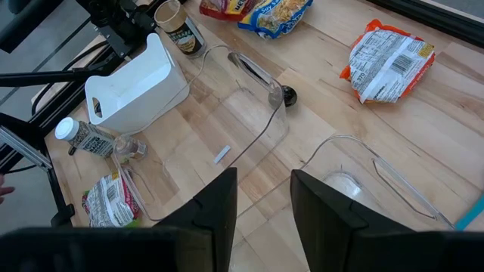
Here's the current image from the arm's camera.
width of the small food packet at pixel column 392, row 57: 109 mm.
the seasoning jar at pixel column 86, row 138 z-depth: 476 mm.
